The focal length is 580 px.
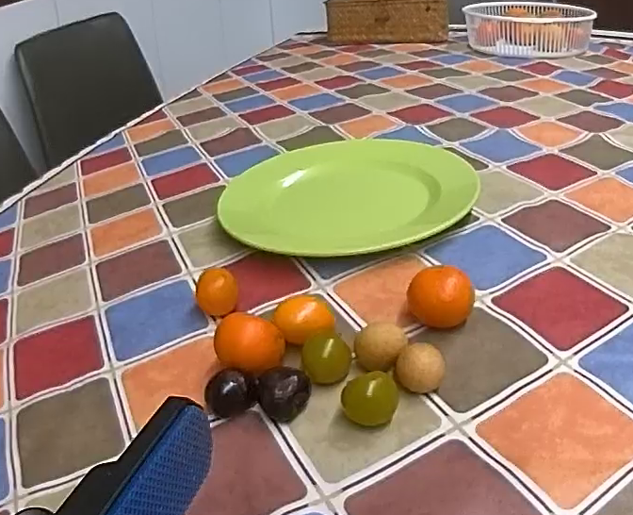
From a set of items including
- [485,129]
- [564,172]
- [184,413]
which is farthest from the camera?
[485,129]

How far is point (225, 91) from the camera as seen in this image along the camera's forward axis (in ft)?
3.032

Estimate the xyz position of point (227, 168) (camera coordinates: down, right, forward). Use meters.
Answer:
(-0.093, -0.097, 0.615)

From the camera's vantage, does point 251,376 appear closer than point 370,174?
Yes

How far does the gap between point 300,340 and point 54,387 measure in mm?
166

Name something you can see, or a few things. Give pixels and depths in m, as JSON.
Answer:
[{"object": "empty green plate", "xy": [348, 197], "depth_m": 0.502}, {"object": "wicker box", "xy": [386, 18], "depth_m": 1.116}]

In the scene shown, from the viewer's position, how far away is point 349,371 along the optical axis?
0.318 metres

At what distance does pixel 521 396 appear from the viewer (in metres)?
0.282

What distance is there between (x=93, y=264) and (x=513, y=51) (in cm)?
83.5

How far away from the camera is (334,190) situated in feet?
1.698

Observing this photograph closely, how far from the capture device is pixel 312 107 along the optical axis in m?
0.777

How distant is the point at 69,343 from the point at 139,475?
1.054ft

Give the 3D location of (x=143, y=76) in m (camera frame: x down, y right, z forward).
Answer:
(-0.440, -0.452, 1.377)

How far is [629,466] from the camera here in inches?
9.03

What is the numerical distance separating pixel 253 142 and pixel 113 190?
6.93 inches

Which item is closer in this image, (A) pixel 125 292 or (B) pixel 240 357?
(B) pixel 240 357

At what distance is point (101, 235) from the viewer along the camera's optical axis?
20.28 inches

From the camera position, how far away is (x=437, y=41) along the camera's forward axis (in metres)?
1.105
